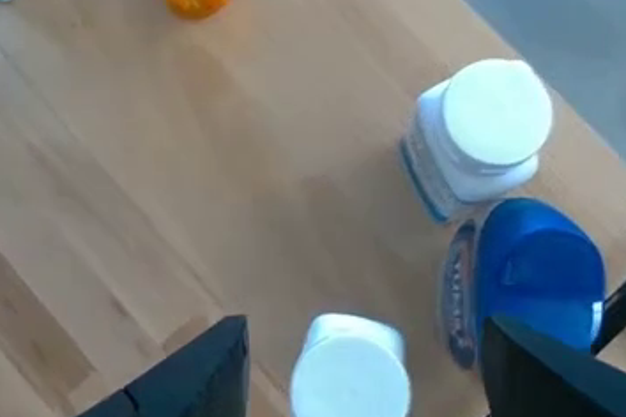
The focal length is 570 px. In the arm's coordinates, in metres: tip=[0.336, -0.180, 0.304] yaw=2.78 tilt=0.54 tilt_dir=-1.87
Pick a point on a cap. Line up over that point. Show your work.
Cap: at (349, 373)
Going straight down, the gripper lands at: (359, 340)
Error right in the image: about -0.003 m
Error up in the image: about -0.011 m
Image right, in the arm's axes = (cos(yaw), sin(yaw)) = (cos(2.78), sin(2.78)) = (-0.935, 0.354)
Image up, in the arm's axes = (-sin(yaw), cos(yaw)) = (-0.354, -0.935)
Move = error right * image right + error up * image up = -0.003 * (-0.935, 0.354) + (-0.011) * (-0.354, -0.935) = (0.007, 0.009) m
Target = tip + move = (0.336, -0.180) + (0.007, 0.009) = (0.343, -0.171) m
Length of the move = sqrt(0.007^2 + 0.009^2) = 0.011 m
Already lined up (within 0.02 m)? 0.011 < 0.02, so yes
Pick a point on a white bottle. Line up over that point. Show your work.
White bottle: at (478, 133)
Going straight down, the gripper lands at: (359, 340)
Error right in the image: about 0.042 m
Error up in the image: about 0.072 m
Image right, in the arm's axes = (cos(yaw), sin(yaw)) = (cos(2.78), sin(2.78)) = (-0.935, 0.354)
Image up, in the arm's axes = (-sin(yaw), cos(yaw)) = (-0.354, -0.935)
Move = error right * image right + error up * image up = 0.042 * (-0.935, 0.354) + 0.072 * (-0.354, -0.935) = (-0.065, -0.052) m
Target = tip + move = (0.336, -0.180) + (-0.065, -0.052) = (0.271, -0.232) m
Length of the move = sqrt((-0.065)^2 + (-0.052)^2) = 0.083 m
Already lined up (within 0.02 m)? 0.083 >= 0.02, so no
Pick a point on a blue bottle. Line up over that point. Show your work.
Blue bottle: at (522, 272)
Going straight down, the gripper lands at: (359, 340)
Error right in the image: about 0.054 m
Error up in the image: about 0.022 m
Image right, in the arm's axes = (cos(yaw), sin(yaw)) = (cos(2.78), sin(2.78)) = (-0.935, 0.354)
Image up, in the arm's axes = (-sin(yaw), cos(yaw)) = (-0.354, -0.935)
Move = error right * image right + error up * image up = 0.054 * (-0.935, 0.354) + 0.022 * (-0.354, -0.935) = (-0.058, -0.001) m
Target = tip + move = (0.336, -0.180) + (-0.058, -0.001) = (0.278, -0.181) m
Length of the move = sqrt((-0.058)^2 + (-0.001)^2) = 0.058 m
Already lined up (within 0.02 m)? 0.058 >= 0.02, so no
